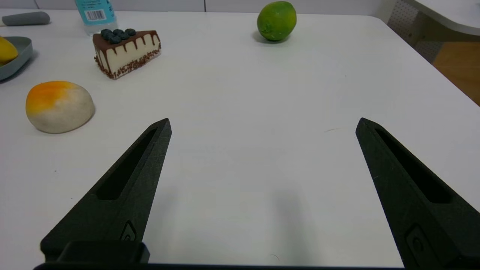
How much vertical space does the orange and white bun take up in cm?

4.3cm

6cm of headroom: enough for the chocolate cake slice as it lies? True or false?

true

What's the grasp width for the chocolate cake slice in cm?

5.2cm

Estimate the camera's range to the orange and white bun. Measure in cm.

25.5cm

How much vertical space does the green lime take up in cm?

5.7cm

